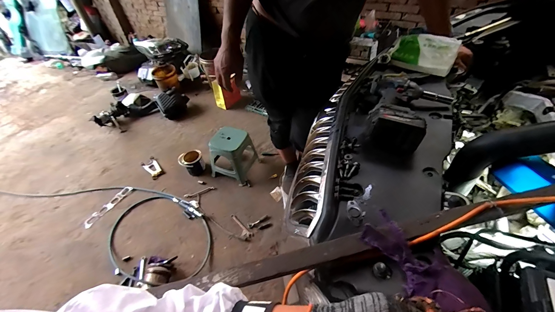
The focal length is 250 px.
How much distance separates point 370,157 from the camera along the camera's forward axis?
1.943 ft

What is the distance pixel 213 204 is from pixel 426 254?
1.63 metres

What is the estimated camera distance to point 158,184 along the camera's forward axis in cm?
198.0

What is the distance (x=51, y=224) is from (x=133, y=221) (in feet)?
1.99

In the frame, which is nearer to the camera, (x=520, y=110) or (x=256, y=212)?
(x=520, y=110)

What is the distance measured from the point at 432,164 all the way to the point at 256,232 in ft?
4.27

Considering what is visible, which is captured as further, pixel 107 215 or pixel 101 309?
pixel 107 215

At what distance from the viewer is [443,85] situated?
793 mm

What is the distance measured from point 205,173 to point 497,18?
1.87 meters

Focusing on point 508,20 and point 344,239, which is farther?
point 508,20

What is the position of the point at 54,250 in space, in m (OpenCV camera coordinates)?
(-1.428, 0.609, 1.616)

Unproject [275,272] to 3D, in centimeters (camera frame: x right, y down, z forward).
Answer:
(-0.4, 19.4, 41.9)

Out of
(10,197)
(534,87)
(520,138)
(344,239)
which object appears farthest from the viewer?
(10,197)

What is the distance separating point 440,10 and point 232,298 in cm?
97.9

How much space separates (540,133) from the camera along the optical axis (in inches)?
19.87

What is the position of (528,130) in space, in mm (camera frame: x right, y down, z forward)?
(513, -52, 515)

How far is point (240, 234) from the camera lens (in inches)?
65.35

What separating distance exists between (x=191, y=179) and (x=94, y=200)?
0.71 metres

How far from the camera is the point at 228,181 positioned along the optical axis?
1.97 metres

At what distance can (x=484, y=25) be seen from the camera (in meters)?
0.98

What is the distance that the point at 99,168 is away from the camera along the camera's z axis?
209.9 centimetres

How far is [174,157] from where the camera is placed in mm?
2113

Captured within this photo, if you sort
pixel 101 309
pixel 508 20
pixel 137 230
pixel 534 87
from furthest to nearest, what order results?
1. pixel 137 230
2. pixel 508 20
3. pixel 534 87
4. pixel 101 309
